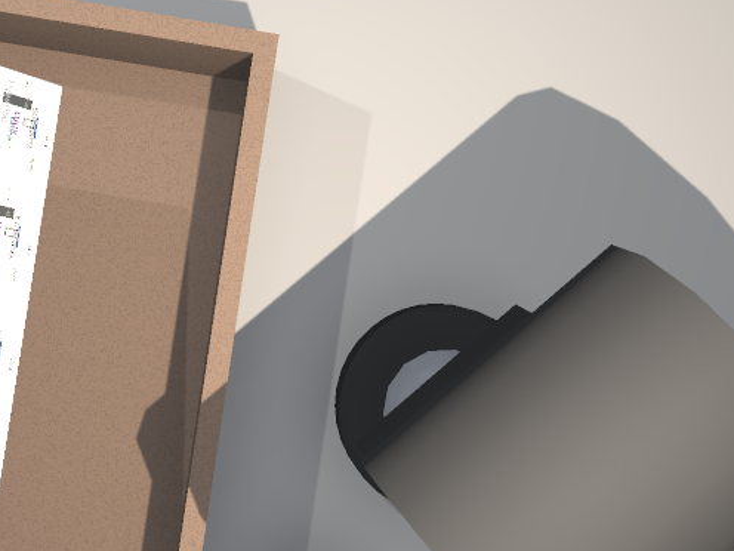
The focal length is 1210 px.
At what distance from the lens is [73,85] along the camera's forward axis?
0.762 meters

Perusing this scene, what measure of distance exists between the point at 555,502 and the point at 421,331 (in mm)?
414

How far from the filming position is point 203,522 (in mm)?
663

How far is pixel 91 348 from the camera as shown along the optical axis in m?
0.768

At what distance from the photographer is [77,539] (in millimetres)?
769

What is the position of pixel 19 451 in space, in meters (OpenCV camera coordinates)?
(-0.220, 0.111, 0.763)

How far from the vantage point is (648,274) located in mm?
374

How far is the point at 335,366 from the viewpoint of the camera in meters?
0.792

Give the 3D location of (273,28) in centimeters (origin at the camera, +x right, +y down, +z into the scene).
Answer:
(-6.1, -16.0, 78.1)

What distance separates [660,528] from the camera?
35.3cm

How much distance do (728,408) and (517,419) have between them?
0.200ft

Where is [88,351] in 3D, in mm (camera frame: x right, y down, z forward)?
(-178, 49, 767)

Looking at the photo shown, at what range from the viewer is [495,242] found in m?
0.804

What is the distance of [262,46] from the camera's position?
66.1 centimetres

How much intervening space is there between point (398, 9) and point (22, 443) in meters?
0.371
